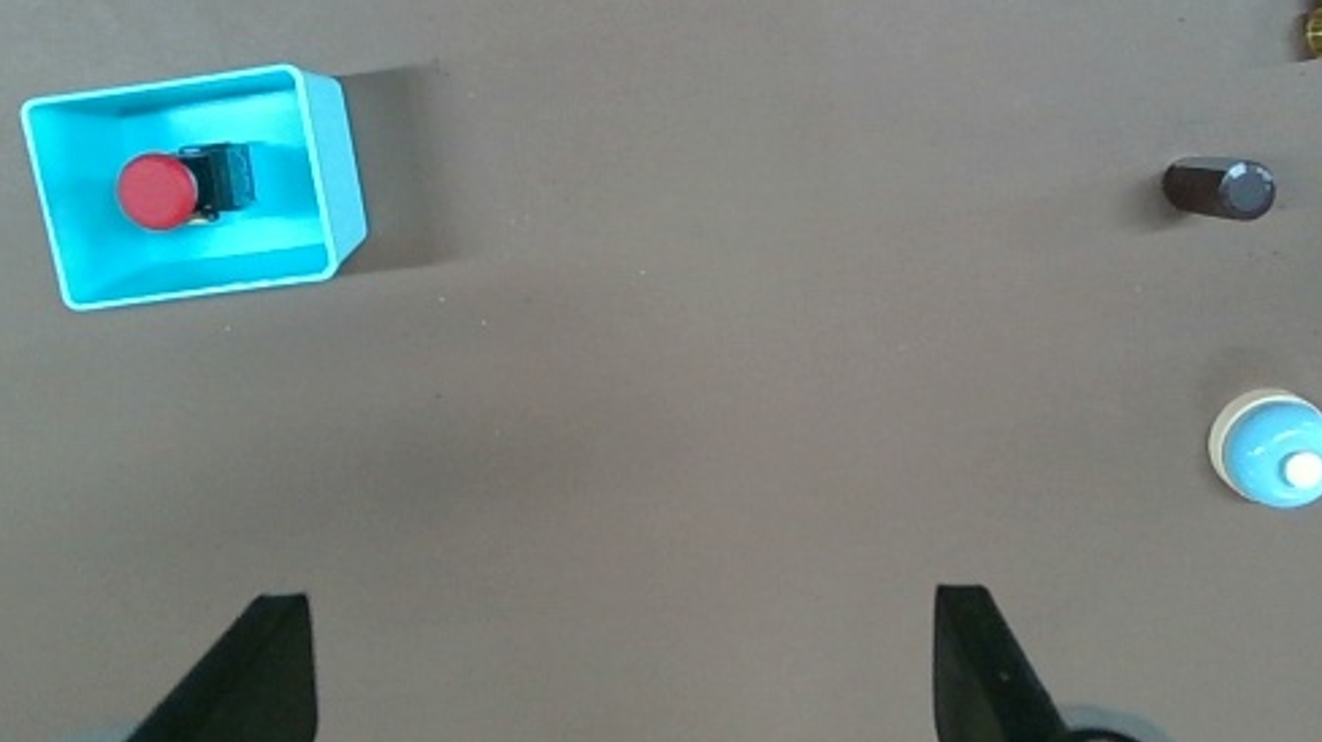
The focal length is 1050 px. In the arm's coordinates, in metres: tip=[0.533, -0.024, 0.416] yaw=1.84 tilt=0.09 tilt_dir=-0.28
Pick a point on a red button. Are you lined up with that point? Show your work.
Red button: at (155, 190)
Where the gripper would land: (713, 205)
Gap right in the image ≈ -0.271 m
Gap up in the image ≈ 0.025 m
Image right, in the arm's axes = (cos(yaw), sin(yaw)) = (cos(1.84), sin(1.84)) = (-0.266, 0.964)
Image up, in the arm's axes = (-sin(yaw), cos(yaw)) = (-0.964, -0.266)
Move = gap right × image right + gap up × image up = -0.271 × (-0.266, 0.964) + 0.025 × (-0.964, -0.266) = (0.048, -0.268) m
Target = tip + move = (0.533, -0.024) + (0.048, -0.268) = (0.581, -0.292) m
Length of the move = √(0.048² + (-0.268)²) = 0.272 m
Lined up (within 0.02 m)? 0.272 ≥ 0.02, so no
